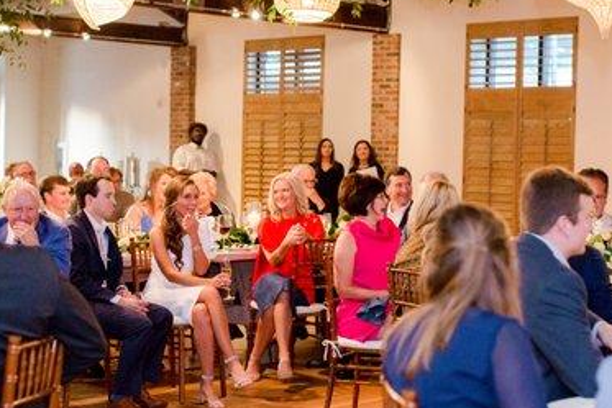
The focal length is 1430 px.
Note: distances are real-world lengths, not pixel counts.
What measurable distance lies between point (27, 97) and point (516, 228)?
9479mm

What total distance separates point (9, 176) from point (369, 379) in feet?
11.8

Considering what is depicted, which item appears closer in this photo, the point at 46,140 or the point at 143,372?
the point at 143,372

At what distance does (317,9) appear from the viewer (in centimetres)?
1036

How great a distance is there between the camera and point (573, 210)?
165 inches

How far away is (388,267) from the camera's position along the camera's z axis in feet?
23.7

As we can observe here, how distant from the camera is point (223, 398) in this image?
813cm

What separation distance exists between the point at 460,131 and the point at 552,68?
50.1 inches

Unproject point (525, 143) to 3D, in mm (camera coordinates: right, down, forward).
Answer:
(2143, -592, 14031)

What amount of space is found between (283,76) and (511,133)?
3.53m

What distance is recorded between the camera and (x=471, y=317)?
3.14 metres

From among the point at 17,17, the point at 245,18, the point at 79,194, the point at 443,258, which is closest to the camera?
the point at 443,258

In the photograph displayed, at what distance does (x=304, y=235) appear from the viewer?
8.55 metres

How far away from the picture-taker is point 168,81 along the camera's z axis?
18.2 meters

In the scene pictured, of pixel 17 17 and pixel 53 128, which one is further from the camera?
pixel 53 128

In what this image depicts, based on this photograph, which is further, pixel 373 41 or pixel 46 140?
pixel 46 140

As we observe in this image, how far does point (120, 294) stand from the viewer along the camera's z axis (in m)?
7.68

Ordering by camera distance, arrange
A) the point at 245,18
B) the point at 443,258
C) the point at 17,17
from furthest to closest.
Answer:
the point at 245,18 > the point at 17,17 > the point at 443,258

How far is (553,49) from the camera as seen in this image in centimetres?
1376

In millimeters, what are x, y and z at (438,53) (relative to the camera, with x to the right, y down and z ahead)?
(1370, -1558, 14800)

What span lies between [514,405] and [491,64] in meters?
11.5

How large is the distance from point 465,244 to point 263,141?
13778 millimetres

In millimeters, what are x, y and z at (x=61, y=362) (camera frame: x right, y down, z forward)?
(-664, 433, 3864)
